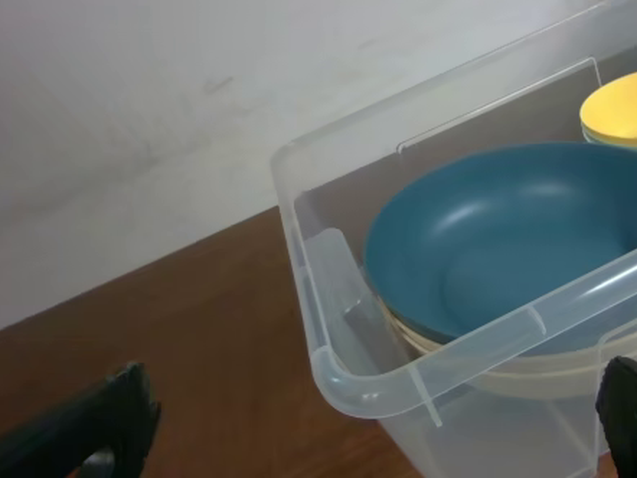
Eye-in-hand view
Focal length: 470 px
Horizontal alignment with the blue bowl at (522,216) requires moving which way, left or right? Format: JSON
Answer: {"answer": "right"}
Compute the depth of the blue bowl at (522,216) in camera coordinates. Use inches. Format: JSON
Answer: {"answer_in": 14.2}
